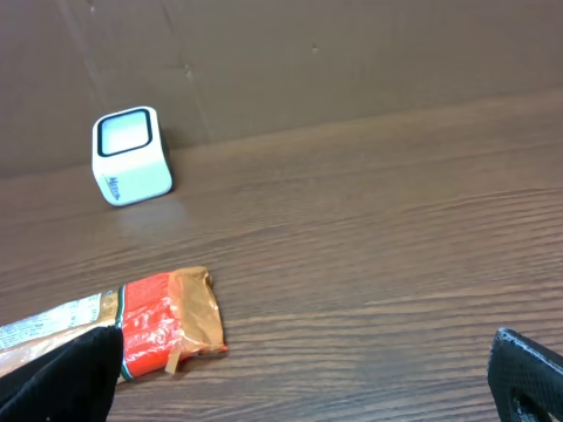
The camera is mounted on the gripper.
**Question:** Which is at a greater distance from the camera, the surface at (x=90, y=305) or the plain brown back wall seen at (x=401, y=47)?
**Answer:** plain brown back wall seen at (x=401, y=47)

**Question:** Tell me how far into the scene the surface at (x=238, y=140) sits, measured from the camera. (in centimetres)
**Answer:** 63.2

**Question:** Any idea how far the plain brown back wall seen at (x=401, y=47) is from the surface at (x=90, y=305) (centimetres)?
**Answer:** 51.6

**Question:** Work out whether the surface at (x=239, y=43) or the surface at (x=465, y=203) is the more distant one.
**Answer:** surface at (x=239, y=43)

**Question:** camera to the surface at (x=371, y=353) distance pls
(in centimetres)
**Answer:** 27.1

